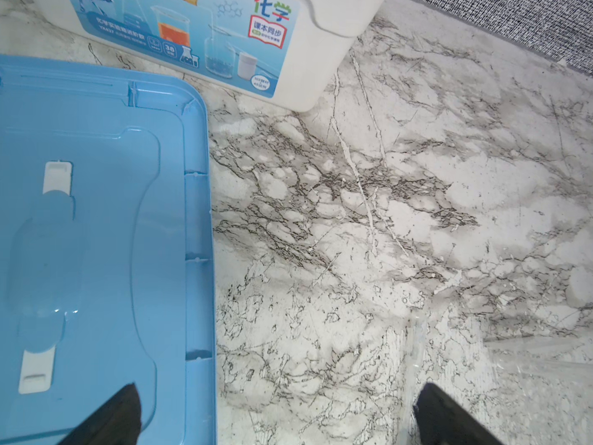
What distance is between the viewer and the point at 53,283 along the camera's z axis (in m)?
0.199

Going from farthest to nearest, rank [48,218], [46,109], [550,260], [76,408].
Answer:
[550,260]
[46,109]
[48,218]
[76,408]

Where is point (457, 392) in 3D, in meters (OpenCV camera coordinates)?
(0.159, 0.159, 0.284)

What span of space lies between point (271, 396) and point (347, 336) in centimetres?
8.6

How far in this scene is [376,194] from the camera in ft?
1.071

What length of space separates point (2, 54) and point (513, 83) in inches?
24.76

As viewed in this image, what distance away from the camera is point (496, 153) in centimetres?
41.0

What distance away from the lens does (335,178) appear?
31.6cm

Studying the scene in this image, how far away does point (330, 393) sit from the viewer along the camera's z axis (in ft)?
0.805

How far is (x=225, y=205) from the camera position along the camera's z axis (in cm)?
26.7

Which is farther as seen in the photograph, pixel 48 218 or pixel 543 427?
pixel 543 427

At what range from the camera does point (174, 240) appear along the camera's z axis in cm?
23.6

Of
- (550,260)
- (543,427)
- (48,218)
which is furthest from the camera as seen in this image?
(550,260)

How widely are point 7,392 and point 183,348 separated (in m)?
0.115

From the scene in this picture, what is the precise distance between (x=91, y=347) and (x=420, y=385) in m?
0.290

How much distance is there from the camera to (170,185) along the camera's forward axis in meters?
0.250

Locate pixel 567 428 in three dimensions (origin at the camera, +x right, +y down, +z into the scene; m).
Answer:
(0.290, 0.209, 0.313)

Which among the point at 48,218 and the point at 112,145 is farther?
the point at 112,145

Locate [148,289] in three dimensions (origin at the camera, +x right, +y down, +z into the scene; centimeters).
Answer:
(-12.1, 5.2, 21.9)

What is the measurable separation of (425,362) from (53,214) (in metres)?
0.357

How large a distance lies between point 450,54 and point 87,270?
52.4 cm

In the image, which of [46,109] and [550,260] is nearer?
[46,109]

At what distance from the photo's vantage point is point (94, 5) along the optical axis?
9.16 inches
